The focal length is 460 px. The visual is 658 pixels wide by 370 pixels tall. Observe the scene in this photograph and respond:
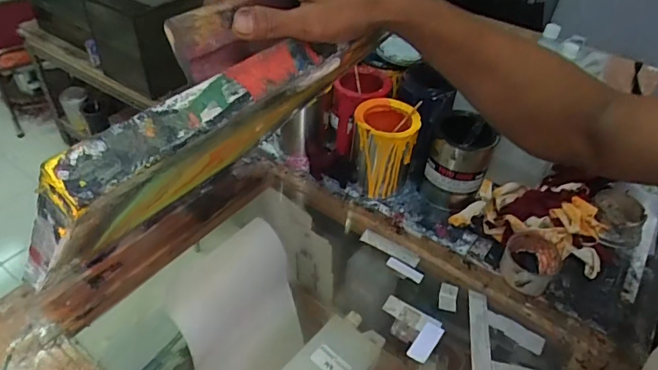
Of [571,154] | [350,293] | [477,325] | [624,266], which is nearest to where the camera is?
[571,154]

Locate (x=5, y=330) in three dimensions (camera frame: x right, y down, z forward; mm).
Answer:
(-418, 188, 600)

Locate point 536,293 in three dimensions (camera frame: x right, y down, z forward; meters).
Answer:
(0.307, 0.160, 0.688)

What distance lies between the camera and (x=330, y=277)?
0.94m

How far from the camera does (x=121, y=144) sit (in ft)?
0.83

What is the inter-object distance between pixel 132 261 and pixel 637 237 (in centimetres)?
80.2

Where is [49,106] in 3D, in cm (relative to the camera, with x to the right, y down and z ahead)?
(-111.6, -31.2, 185.2)

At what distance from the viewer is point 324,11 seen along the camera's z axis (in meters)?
0.34

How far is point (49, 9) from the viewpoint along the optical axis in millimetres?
1565

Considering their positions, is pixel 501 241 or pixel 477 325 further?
pixel 501 241

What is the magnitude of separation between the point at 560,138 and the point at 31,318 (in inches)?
26.42

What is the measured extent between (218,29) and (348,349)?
1.731 feet

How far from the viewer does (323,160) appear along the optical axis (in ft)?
2.94

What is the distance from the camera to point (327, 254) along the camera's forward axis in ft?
2.96

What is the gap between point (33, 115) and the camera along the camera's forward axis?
1.90 meters

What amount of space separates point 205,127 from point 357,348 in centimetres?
52.7

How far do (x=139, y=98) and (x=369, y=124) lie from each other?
97.6 cm

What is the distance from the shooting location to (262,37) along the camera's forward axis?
0.34 meters

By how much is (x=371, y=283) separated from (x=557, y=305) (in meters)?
0.36

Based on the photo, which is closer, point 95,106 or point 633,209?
point 633,209

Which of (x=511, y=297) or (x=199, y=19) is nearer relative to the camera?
(x=199, y=19)

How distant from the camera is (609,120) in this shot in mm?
408

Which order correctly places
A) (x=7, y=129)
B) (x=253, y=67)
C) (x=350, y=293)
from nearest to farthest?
(x=253, y=67) → (x=350, y=293) → (x=7, y=129)
